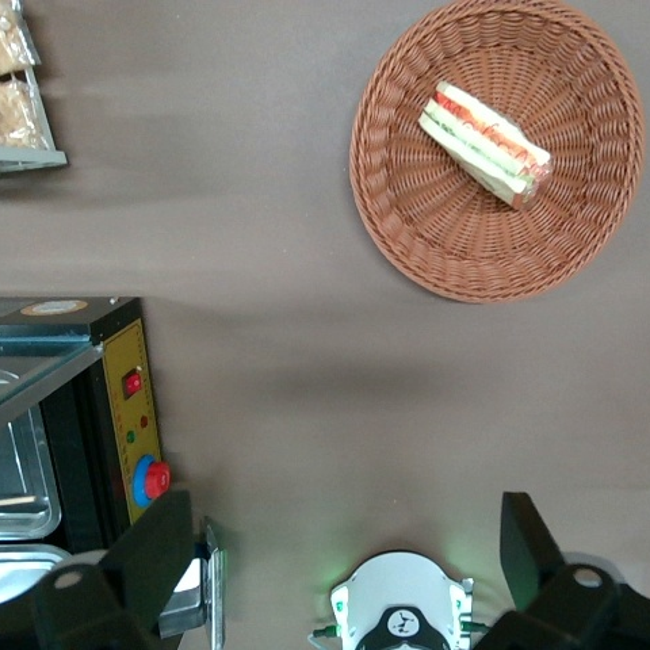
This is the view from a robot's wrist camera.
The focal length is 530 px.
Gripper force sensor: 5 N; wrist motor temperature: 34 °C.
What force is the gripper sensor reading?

5 N

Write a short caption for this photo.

Robot workspace with a sandwich in a wicker basket

Teleop here, how wide is the sandwich located at (482, 142) so I can set the jaws? Use a full sentence.

The true width of the sandwich located at (482, 142) is 58 millimeters.

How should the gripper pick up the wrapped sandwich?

Gently, without squeezing it flat.

What's the range from the camera to the sandwich located at (482, 142)? Use a full sentence.

The distance from the camera to the sandwich located at (482, 142) is 481 millimeters.

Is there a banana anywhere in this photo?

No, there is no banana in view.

